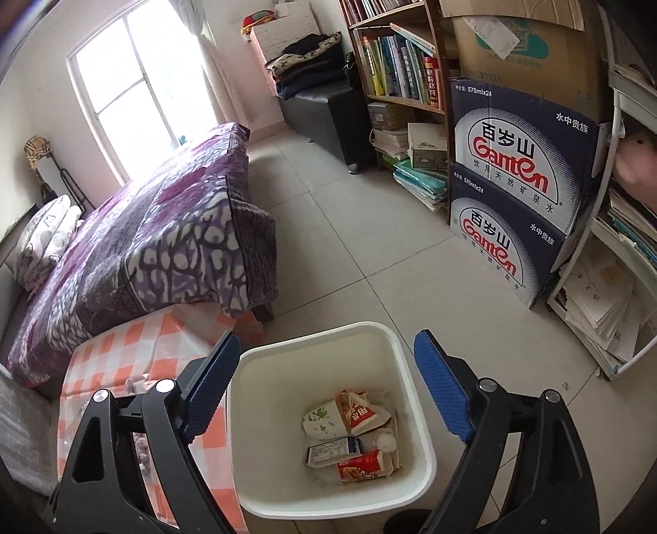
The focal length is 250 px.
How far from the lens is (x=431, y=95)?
52.5 centimetres

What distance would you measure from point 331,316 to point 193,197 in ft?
1.51

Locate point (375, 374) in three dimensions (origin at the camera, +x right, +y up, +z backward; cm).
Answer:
(7.6, -16.9, -37.6)

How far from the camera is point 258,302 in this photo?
1.807 ft

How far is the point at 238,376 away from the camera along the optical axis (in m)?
0.30

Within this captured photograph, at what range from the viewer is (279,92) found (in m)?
1.39

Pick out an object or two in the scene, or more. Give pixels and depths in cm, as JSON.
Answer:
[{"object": "white bin", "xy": [301, 383], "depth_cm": 36.6}]

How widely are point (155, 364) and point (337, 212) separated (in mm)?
806

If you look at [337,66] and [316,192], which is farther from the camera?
[337,66]

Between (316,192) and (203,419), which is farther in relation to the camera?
(316,192)

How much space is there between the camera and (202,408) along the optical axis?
0.234 feet

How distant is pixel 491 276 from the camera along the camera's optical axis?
1.941 ft

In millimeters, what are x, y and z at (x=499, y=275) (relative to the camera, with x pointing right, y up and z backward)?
(462, -18, -571)

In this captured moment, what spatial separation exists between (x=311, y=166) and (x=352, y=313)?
98.4cm

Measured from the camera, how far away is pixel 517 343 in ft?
1.48

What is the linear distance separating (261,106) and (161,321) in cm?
224.7

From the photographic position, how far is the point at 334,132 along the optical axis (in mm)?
974

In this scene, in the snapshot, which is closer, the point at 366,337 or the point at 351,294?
the point at 366,337
